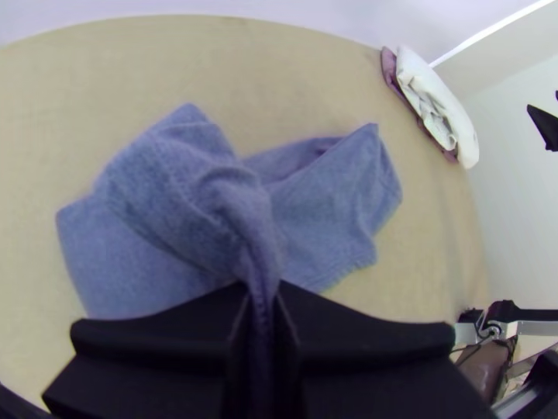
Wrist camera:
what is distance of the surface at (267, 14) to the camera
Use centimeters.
Roughly 41.3 cm
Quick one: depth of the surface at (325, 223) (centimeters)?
Roughly 29.7 cm
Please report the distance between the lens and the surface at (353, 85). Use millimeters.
Roughly 427 mm
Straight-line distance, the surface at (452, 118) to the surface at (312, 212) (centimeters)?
Roughly 44.9 cm
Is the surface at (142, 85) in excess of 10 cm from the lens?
Yep
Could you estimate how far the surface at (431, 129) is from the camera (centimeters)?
Roughly 50.2 cm
